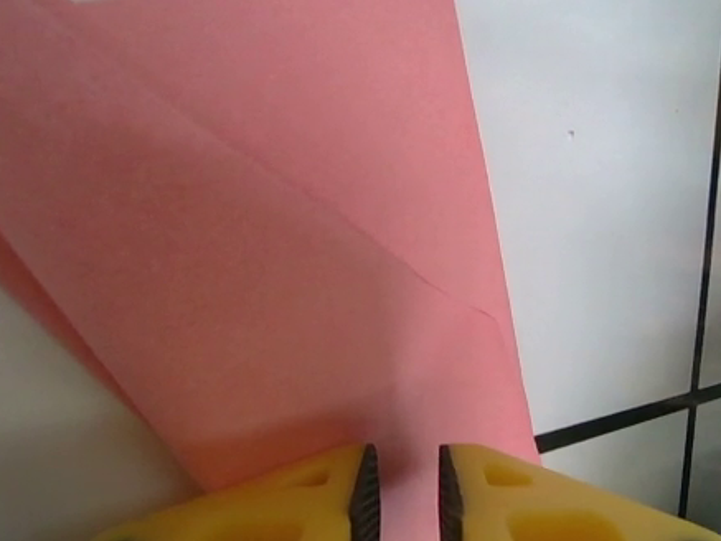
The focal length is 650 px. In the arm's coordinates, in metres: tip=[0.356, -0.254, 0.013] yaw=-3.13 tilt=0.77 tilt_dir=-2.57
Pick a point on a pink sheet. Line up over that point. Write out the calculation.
Pink sheet: at (220, 177)
Spot straight below the gripper: (393, 464)
Offset right in the image ≈ -0.026 m
Offset up in the image ≈ 0.042 m
Image right, in the arm's axes = (cos(yaw), sin(yaw)) = (cos(-3.13), sin(-3.13)) = (-1.000, -0.012)
Image up, in the arm's axes = (-sin(yaw), cos(yaw)) = (0.012, -1.000)
Move = offset right × image right + offset up × image up = -0.026 × (-1.000, -0.012) + 0.042 × (0.012, -1.000) = (0.027, -0.042) m
New position = tip + move = (0.356, -0.254) + (0.027, -0.042) = (0.383, -0.296) m
Length of the move = √(0.027² + (-0.042)²) = 0.050 m
Lined up to begin with (within 0.02 m)? 0.050 ≥ 0.02, so no
